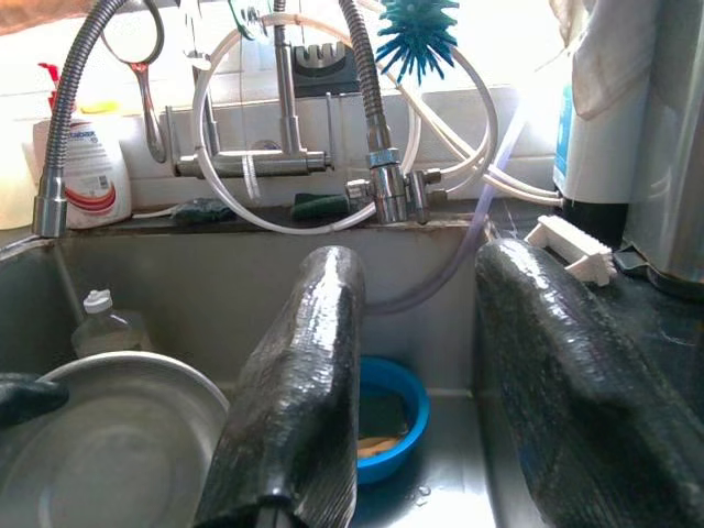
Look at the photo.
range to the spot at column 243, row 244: 51.4 centimeters
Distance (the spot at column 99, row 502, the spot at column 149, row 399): 7.5 centimeters
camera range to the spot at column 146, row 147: 56.9 centimeters
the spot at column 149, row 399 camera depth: 34.7 centimeters
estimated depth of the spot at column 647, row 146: 30.7 centimeters
